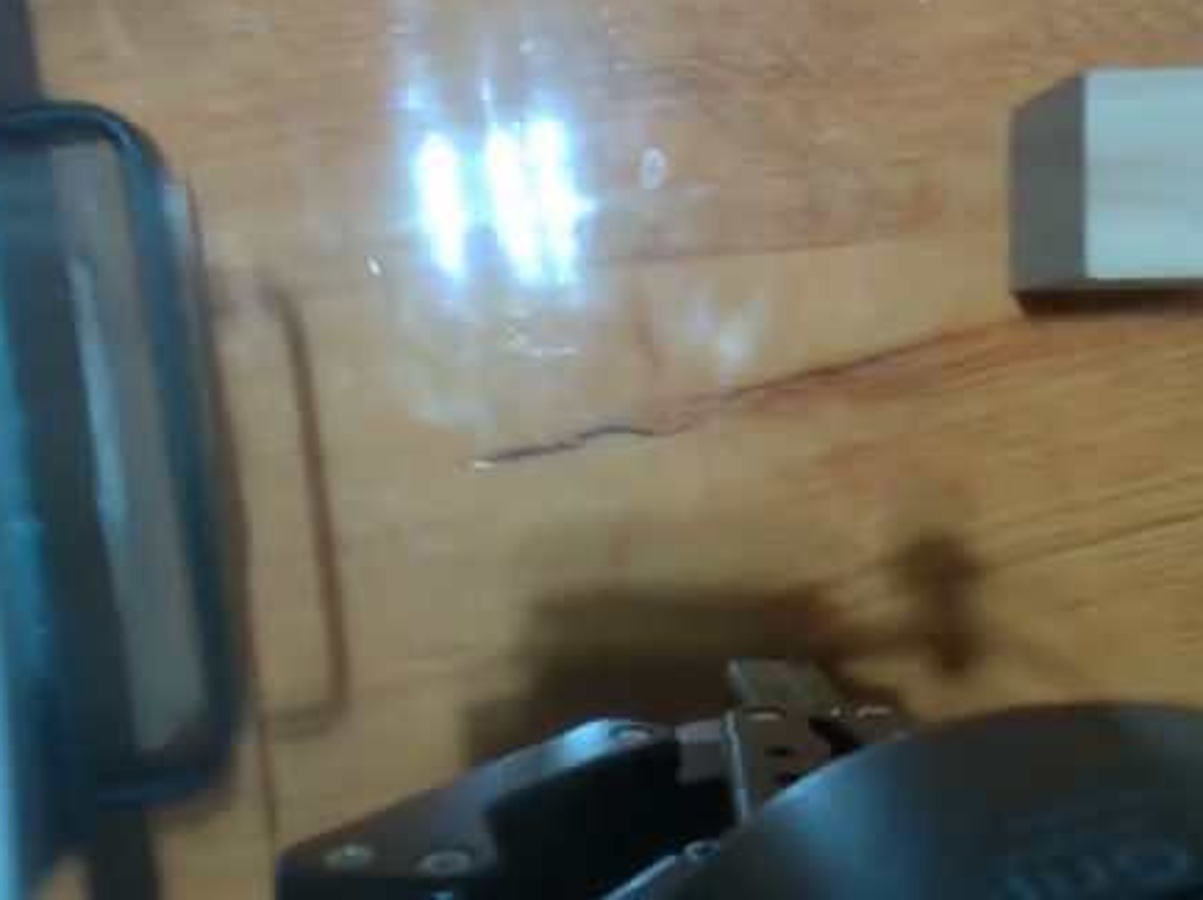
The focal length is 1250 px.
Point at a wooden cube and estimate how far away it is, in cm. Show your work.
Pixel: (1148, 148)
Endpoints: (1155, 70), (1155, 287)
Size in the image = 287 - 70 = 217 px
Real size ~ 6.0 cm
Distance = focal length * real size / size in the image = 1250 * 6.0 / 217 = 34.6 cm
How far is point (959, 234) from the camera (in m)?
0.41
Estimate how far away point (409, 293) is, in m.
0.40
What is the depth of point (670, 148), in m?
0.41
